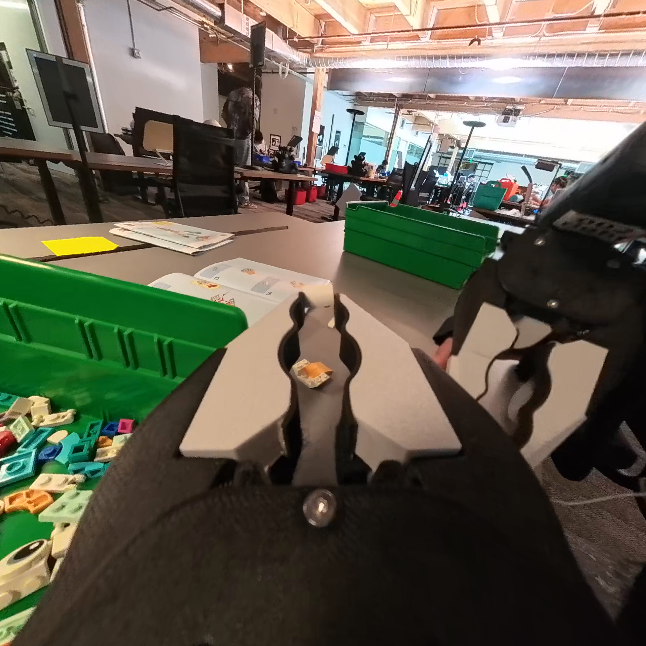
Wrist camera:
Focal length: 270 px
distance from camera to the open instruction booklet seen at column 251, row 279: 0.40 meters
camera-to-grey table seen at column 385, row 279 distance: 0.50 meters
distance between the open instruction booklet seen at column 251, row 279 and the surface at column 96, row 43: 7.35 meters
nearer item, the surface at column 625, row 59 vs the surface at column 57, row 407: the surface at column 57, row 407
